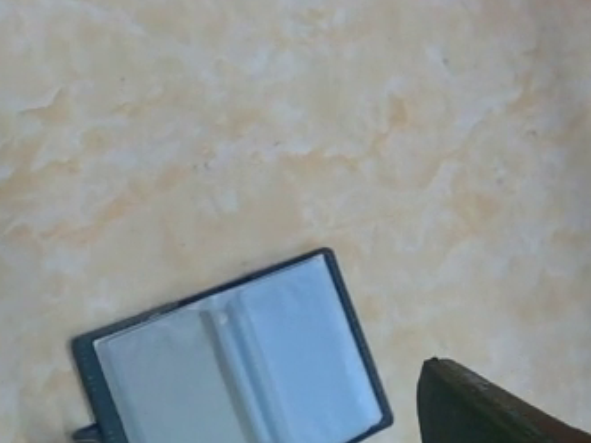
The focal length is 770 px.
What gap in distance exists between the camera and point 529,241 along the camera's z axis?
523 mm

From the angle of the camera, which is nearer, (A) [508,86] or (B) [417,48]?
(B) [417,48]

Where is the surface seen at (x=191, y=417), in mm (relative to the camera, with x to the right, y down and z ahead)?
(-50, 93, 359)

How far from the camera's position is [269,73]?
43.6cm

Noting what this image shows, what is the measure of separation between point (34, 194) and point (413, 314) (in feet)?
0.750

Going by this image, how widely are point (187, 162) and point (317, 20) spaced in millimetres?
128

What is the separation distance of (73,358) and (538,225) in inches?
12.82

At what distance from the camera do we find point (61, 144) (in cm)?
36.1

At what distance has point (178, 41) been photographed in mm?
409

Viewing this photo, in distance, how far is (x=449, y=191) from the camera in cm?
49.3

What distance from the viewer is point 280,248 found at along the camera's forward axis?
41.7 centimetres

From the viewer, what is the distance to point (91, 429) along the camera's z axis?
1.103ft

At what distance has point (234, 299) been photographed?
1.266 ft

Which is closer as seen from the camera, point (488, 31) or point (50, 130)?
point (50, 130)

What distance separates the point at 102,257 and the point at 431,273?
8.08 inches

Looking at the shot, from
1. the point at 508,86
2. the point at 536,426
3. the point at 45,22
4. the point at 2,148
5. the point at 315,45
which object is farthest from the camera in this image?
the point at 508,86

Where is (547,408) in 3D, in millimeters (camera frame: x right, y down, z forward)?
(157, 118, 501)

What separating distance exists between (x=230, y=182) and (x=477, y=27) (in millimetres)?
227

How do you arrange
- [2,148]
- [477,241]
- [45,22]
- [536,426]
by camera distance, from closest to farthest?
[536,426]
[2,148]
[45,22]
[477,241]

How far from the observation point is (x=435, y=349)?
46.1cm

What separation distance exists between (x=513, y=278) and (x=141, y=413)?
0.880 ft

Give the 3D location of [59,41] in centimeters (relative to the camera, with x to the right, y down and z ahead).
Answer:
(-11.6, -8.8, 37.2)

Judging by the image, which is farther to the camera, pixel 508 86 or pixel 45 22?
pixel 508 86
